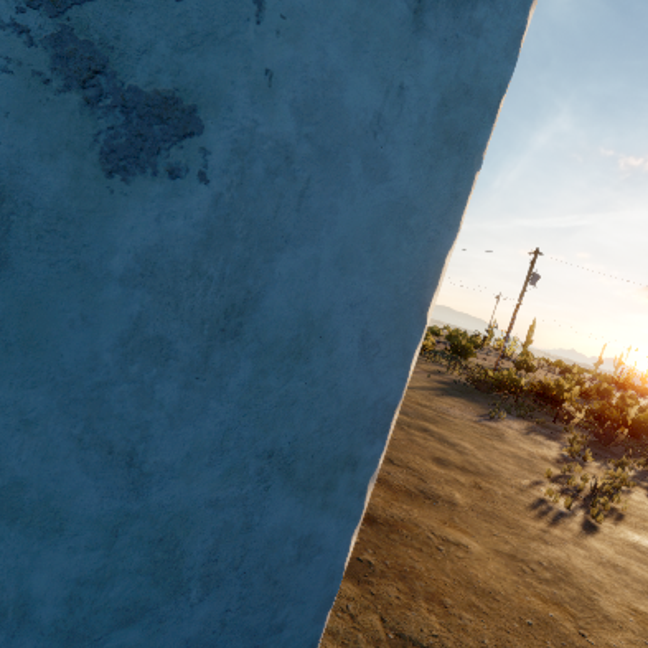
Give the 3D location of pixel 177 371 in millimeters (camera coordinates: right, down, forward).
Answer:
(-453, 157, 1709)

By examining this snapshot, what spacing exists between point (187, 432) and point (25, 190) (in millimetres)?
834

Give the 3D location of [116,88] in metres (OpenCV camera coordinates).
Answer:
(-0.53, -0.61, 1.46)

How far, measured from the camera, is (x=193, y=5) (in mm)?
1513

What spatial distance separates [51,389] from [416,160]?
144cm

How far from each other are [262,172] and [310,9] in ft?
1.68

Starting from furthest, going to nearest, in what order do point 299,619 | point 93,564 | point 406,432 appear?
point 406,432
point 299,619
point 93,564

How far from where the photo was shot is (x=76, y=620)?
1.72 meters

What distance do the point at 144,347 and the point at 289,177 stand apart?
704 millimetres

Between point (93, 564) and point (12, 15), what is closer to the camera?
point (12, 15)

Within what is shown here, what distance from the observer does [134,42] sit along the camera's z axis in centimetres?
146

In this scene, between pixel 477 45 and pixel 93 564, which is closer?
pixel 93 564

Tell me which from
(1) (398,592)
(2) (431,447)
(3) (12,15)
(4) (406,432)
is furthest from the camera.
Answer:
(4) (406,432)

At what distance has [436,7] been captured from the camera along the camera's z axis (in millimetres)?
1897

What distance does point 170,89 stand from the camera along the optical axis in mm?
1528

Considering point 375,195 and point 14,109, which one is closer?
point 14,109

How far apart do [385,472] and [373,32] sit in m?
9.11

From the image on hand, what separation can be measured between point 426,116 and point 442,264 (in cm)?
58

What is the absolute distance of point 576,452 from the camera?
17.5 meters

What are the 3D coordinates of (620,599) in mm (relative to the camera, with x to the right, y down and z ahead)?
(4362, 4043, 7179)

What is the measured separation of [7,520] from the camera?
155cm

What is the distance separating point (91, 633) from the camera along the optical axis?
175 cm

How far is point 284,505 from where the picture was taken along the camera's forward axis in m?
2.03
